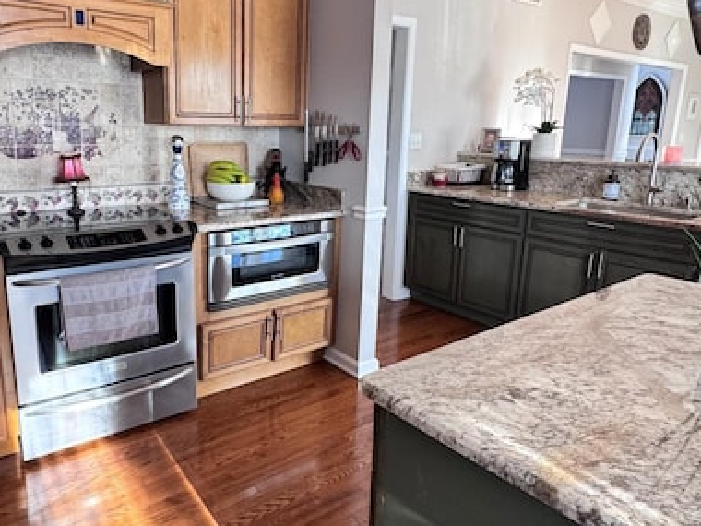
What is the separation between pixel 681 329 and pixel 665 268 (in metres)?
1.84

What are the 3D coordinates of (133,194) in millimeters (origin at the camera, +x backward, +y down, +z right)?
(-2821, -377, -1198)

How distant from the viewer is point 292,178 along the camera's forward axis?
10.8ft

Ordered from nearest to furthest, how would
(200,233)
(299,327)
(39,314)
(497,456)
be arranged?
(497,456) → (39,314) → (200,233) → (299,327)

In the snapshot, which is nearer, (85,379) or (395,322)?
(85,379)

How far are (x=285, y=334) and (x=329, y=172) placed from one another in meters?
0.93

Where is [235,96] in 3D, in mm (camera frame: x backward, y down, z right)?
(-2761, -880, -619)

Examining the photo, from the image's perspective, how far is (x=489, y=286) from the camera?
3805 mm

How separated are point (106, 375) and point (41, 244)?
0.64 m

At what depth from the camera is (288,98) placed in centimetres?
297

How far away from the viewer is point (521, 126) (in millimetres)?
4986

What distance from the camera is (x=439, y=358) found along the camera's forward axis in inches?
45.4

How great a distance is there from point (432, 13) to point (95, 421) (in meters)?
3.57

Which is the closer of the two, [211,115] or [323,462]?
[323,462]

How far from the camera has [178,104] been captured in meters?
2.58

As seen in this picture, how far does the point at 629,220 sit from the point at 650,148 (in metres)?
4.00

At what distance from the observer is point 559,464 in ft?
2.69

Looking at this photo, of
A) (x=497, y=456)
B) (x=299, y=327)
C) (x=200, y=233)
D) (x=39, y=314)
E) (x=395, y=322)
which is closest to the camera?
(x=497, y=456)

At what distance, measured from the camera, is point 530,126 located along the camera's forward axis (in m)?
4.97

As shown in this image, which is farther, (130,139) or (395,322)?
(395,322)

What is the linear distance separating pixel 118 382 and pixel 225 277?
0.68 metres

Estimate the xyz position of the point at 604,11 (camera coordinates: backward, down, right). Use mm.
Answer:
(-5514, -2459, 2426)

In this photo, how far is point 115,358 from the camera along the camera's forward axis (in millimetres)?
2253
